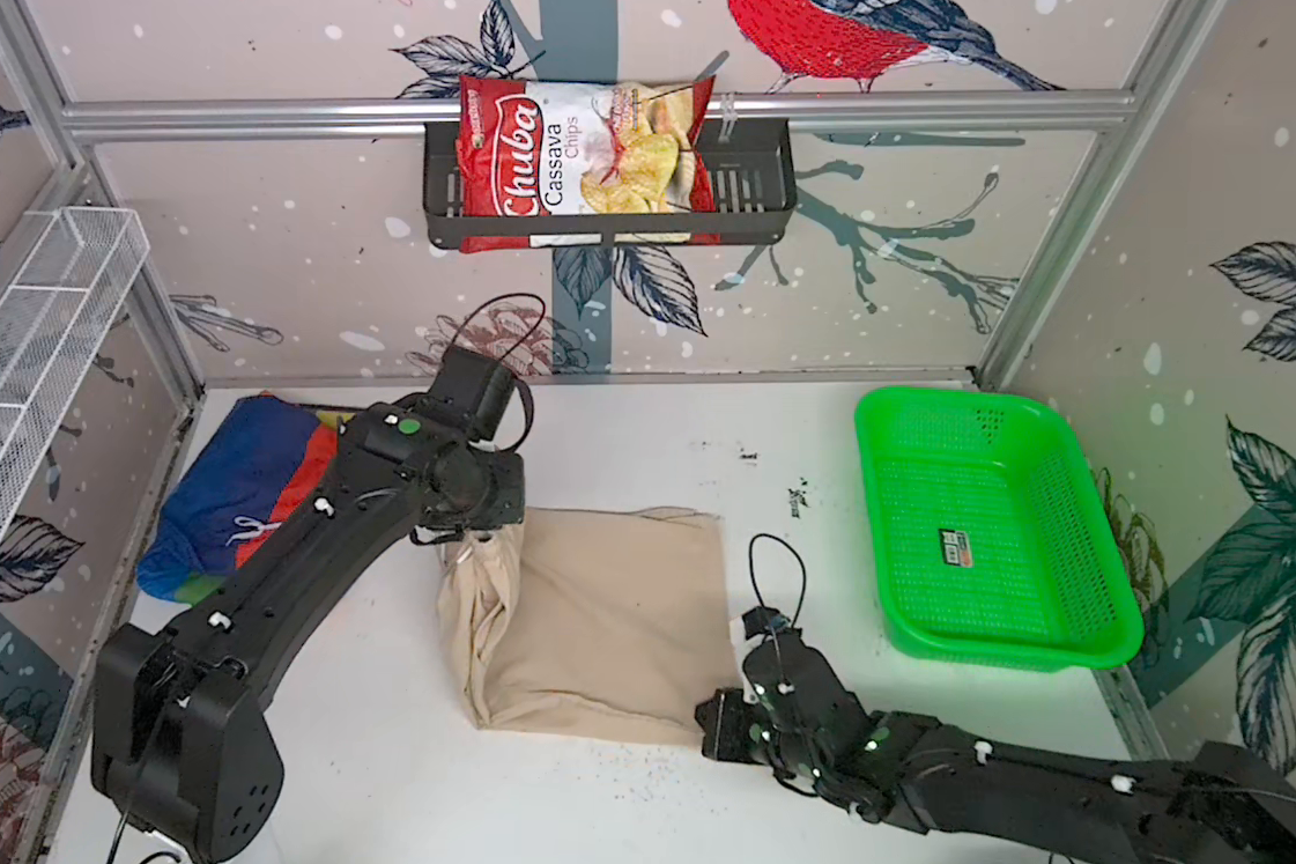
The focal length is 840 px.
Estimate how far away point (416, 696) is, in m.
0.927
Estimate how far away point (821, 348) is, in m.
1.269
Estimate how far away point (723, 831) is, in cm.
84.0
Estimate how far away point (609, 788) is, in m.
0.865
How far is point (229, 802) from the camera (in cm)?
46.6
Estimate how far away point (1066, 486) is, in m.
1.028
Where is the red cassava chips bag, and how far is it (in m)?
(649, 168), 0.909 m
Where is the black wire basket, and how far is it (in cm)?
(756, 202), 97.2 cm
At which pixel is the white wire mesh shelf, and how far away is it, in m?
(61, 278), 0.922 m
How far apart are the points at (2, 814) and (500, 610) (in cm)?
55.7
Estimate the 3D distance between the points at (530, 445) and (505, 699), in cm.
38.1
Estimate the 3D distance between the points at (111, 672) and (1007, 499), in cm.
106.3
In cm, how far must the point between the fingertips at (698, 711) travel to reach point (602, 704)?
10.1
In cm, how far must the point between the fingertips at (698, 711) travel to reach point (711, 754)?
11.0
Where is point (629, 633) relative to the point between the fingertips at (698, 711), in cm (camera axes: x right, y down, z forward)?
-6.5, -6.6, 8.1
